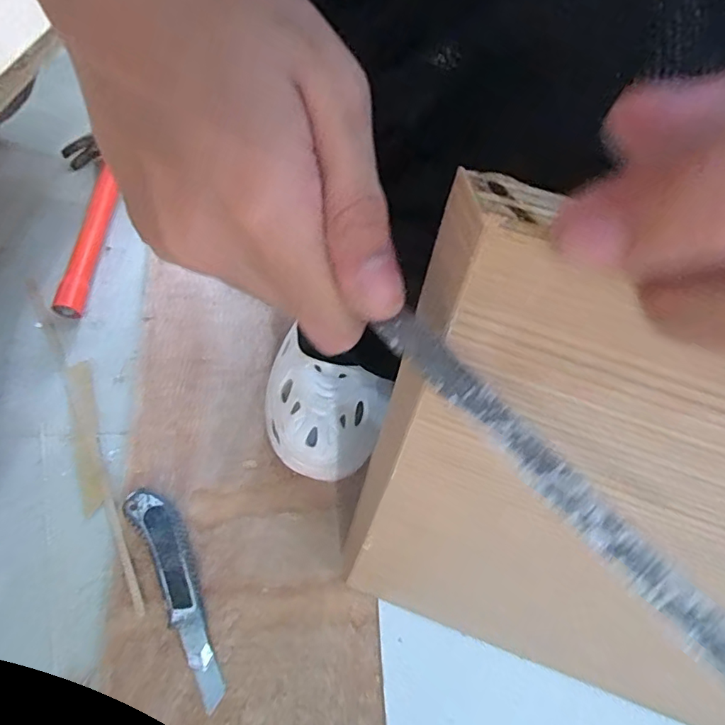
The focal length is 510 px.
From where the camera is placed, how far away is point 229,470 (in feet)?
1.55

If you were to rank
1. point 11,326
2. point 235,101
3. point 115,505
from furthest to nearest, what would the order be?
1. point 11,326
2. point 115,505
3. point 235,101

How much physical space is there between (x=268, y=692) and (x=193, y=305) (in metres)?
0.37

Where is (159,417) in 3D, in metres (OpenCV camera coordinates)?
(-0.197, 0.053, 0.491)

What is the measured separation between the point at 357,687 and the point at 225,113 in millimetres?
422

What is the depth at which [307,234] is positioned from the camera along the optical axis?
127mm

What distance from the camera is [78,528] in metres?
0.46

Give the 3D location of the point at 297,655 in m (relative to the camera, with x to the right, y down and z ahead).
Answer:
(-0.052, 0.234, 0.410)

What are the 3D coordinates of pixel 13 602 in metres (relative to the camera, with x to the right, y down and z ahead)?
(-0.296, 0.203, 0.431)

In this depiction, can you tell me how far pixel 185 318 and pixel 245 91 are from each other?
17.88 inches

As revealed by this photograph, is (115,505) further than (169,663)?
Yes

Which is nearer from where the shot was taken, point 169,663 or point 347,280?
point 347,280

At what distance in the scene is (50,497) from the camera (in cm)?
46.9

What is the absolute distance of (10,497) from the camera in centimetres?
46.9

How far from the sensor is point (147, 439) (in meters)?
0.48

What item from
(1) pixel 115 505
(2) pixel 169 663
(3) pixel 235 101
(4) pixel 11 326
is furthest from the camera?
(4) pixel 11 326

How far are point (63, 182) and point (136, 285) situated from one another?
0.642 feet

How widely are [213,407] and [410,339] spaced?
15.71 inches

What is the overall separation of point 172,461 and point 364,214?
0.41 meters

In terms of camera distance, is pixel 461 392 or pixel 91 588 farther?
pixel 91 588

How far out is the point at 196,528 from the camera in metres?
0.45

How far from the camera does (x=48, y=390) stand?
515 mm

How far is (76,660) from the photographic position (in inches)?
16.13
